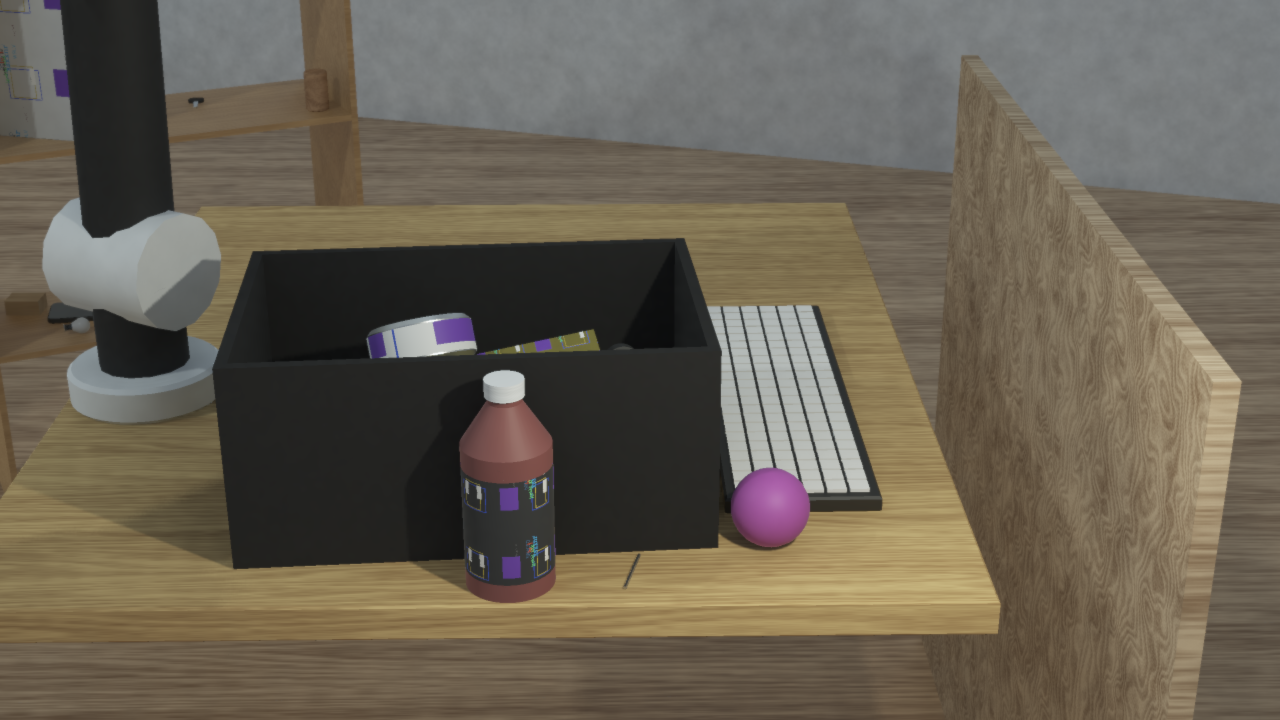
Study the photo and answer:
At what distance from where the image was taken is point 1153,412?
4.546ft

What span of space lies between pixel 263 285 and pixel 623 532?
401 mm

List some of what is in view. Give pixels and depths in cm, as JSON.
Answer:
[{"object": "ball", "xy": [770, 507], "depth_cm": 136.6}, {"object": "can", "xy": [424, 337], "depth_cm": 137.9}]

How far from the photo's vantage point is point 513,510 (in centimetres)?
129.4

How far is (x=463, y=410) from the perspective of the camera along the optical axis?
52.57 inches

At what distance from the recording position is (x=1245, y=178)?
13.944ft

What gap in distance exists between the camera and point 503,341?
1586mm

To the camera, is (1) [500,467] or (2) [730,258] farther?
(2) [730,258]

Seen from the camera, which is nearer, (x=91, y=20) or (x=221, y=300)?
(x=91, y=20)

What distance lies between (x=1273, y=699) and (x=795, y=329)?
995mm

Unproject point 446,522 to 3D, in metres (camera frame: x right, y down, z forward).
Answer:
(-0.151, 0.126, 1.371)

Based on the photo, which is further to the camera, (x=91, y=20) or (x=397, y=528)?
(x=91, y=20)

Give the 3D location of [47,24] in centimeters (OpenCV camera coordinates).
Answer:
(-84.4, -47.8, 251.1)

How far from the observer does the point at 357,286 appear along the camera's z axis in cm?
155.4

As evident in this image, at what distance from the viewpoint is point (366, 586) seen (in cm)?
134.7

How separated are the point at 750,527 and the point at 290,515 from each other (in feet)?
1.168

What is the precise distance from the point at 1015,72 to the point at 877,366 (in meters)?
2.783

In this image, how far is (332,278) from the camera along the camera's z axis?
60.98 inches
